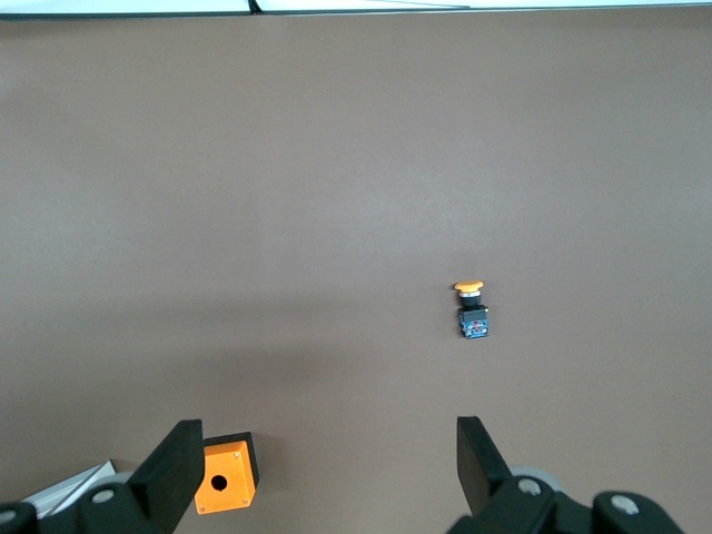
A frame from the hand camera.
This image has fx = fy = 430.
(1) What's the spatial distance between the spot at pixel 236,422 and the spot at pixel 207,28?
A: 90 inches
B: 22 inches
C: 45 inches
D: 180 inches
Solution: B
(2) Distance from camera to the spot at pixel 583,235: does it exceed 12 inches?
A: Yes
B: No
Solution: A
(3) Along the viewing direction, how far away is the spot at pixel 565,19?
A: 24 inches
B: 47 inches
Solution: A
